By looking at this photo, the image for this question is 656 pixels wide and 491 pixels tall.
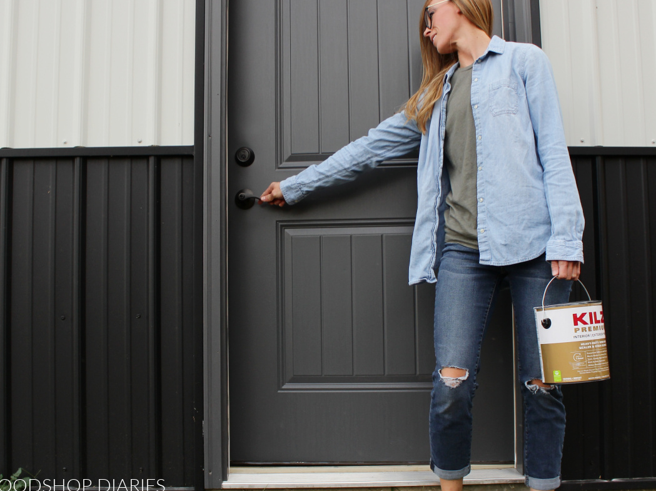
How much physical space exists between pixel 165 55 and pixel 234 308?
41.3 inches

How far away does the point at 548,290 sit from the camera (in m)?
1.43

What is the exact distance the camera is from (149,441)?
1.78 metres

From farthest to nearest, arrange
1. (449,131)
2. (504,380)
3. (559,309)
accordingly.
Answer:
(504,380)
(449,131)
(559,309)

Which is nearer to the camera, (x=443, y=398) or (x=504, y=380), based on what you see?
(x=443, y=398)

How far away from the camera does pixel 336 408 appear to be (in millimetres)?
1939

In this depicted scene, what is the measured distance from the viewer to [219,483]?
1780mm

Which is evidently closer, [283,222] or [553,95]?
[553,95]

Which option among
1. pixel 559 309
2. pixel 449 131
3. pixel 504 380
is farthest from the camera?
pixel 504 380

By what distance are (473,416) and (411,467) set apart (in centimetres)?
33

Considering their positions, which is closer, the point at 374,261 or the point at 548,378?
the point at 548,378

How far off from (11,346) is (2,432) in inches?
12.8

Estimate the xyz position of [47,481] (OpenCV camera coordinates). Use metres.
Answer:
(-1.07, 0.89, 1.77)

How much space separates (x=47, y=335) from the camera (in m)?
1.79

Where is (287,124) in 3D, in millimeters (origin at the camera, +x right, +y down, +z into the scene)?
(-171, -520, 1979)

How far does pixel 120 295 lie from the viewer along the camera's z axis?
1.79 meters

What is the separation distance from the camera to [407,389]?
1.93 m

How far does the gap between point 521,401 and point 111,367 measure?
5.20ft

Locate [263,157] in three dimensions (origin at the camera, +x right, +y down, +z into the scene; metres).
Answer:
(-0.28, -0.38, 1.98)

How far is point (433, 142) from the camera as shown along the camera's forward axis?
1599mm

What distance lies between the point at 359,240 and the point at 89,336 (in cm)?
113

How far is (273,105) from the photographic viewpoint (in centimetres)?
198

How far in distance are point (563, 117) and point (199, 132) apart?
1432 mm
